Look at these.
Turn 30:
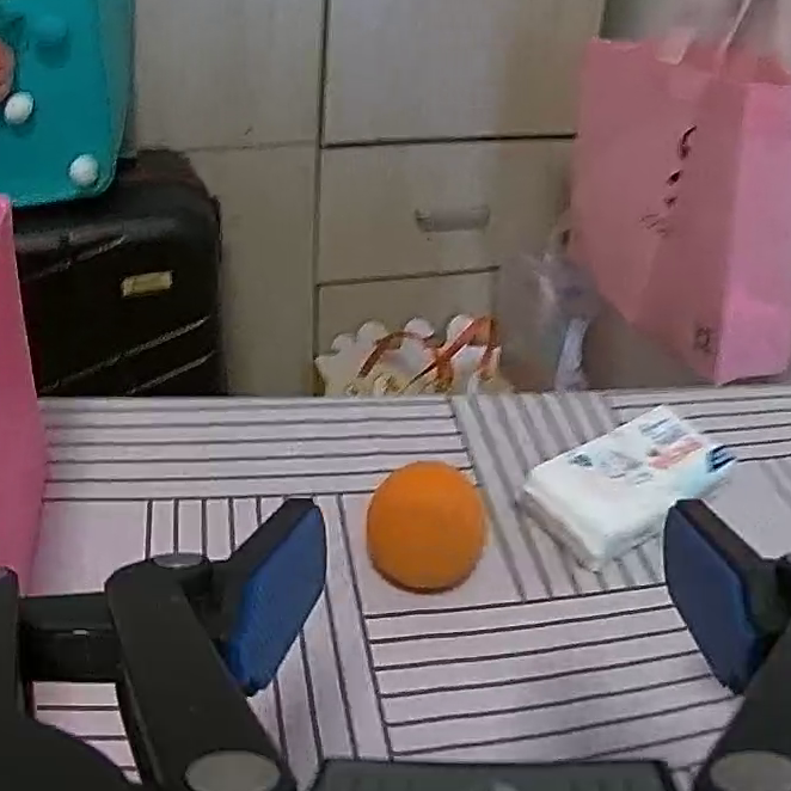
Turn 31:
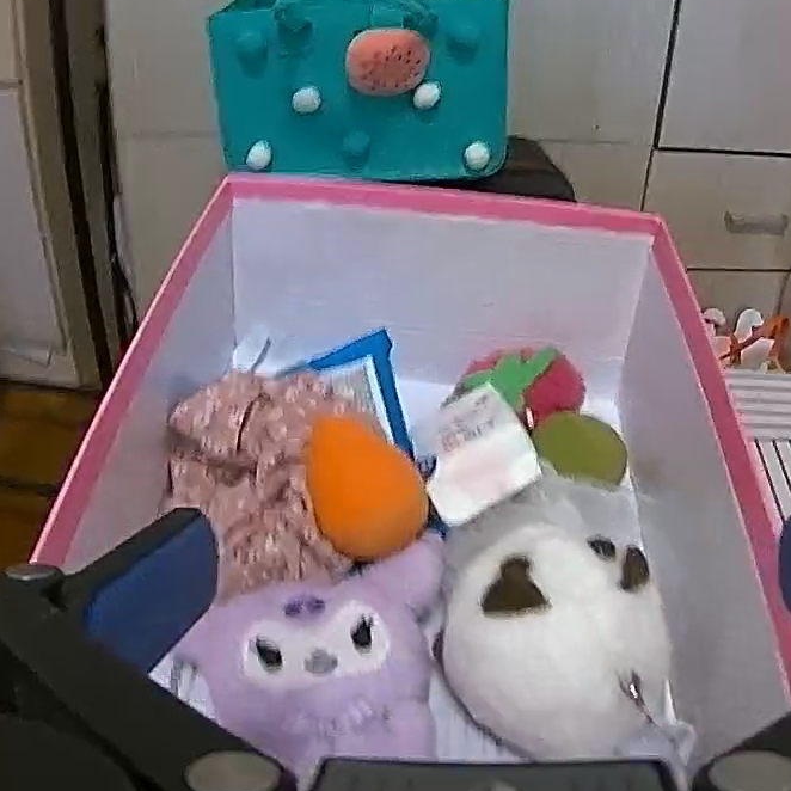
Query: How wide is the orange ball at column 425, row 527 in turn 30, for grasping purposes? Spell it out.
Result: four centimetres
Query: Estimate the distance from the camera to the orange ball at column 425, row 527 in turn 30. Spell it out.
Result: twenty-eight centimetres
